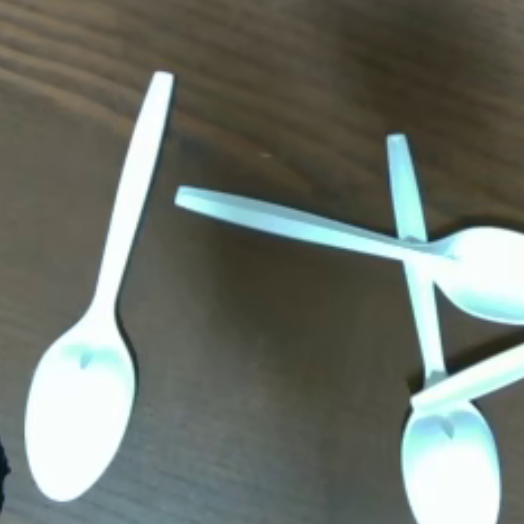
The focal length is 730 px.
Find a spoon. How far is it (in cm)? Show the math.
Pixel: (83, 384)
Opposite edges: (55, 500), (162, 72)
Size in pixels = sqrt((162 - 55)^2 + (500 - 72)^2) = 441 px
Real size ≈ 17.1 cm
Distance = focal length * real size / size in pixels = 730 * 17.1 / 441 = 28.3 cm
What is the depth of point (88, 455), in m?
0.262
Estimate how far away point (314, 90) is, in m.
0.317
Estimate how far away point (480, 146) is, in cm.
31.8
